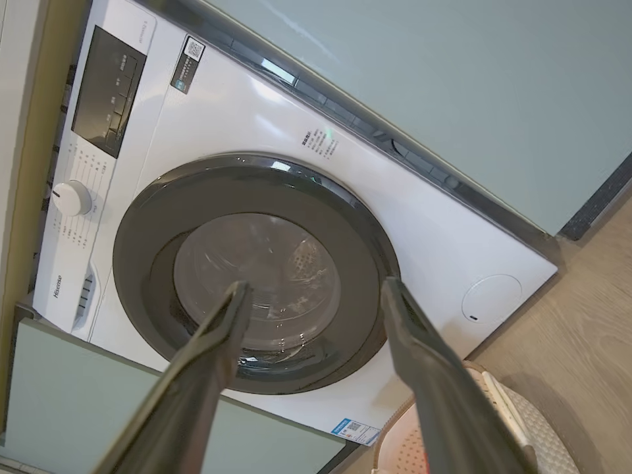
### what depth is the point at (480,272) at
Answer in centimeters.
About 58.1 centimeters from the camera.

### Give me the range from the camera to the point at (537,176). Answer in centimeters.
I'd estimate 51.3 centimeters.

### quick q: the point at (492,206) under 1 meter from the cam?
yes

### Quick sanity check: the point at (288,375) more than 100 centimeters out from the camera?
no

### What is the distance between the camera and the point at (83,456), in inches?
I'd say 31.6 inches.

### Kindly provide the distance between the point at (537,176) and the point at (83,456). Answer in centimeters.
Just about 119.8 centimeters.

